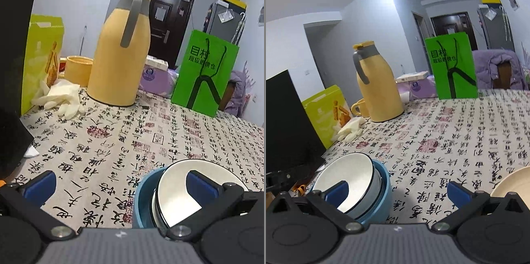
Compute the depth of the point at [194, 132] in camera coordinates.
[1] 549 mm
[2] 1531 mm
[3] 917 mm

1

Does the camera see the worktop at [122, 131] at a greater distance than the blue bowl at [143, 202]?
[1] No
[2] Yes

2

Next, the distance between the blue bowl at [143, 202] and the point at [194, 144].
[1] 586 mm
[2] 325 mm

2

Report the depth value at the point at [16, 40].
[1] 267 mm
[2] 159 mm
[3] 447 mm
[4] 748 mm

1

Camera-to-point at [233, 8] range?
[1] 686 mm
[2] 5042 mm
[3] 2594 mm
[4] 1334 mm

3

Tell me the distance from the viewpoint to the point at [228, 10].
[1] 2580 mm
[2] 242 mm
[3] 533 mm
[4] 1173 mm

1

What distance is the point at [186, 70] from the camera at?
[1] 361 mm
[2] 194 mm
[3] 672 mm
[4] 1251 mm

3

